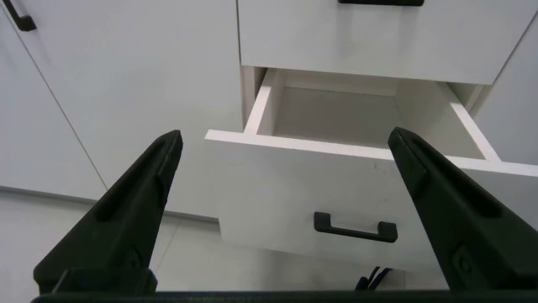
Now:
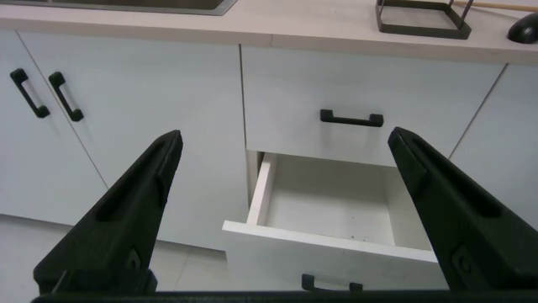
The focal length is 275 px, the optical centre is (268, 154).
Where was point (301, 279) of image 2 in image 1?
[313, 219]
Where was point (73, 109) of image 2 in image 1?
[21, 15]
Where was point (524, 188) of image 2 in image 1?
out of view
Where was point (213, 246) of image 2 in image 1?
[205, 211]
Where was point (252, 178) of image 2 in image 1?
[249, 107]
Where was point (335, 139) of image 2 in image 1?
[357, 36]
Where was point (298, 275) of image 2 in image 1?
[309, 213]
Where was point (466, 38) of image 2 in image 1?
out of view
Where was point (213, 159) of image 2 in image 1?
[200, 81]
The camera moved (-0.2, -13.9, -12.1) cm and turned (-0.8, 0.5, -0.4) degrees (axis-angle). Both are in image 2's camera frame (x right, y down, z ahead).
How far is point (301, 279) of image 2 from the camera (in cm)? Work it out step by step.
Match in image 1: (313, 219)
Lens distortion: small
Without the rotation = (313, 219) rotated by (0.8, -0.5, 0.4) degrees = (310, 215)
Parallax in y = 215 - 279 = -64 px
Pixels from centre = 215 - 154 = 61 px
Depth = (focal length × move down - pixels from centre × move ahead) / parallax = (275 × (-13.9) - 61 × (-12.1)) / (-64) = (-3822.5 - (-738.1)) / (-64) = -3084.4 / (-64) = 48.2 cm
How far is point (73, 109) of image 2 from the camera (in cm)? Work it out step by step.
Match in image 1: (21, 15)
Lens distortion: small
Without the rotation = (21, 15) rotated by (0.8, -0.5, 0.4) degrees = (16, 7)
Parallax in y = 7 - 109 = -102 px
Pixels from centre = 7 - 154 = -147 px
Depth = (focal length × move down - pixels from centre × move ahead) / parallax = (275 × (-13.9) - (-147) × (-12.1)) / (-102) = (-3822.5 - 1778.7) / (-102) = -5601.2 / (-102) = 54.9 cm
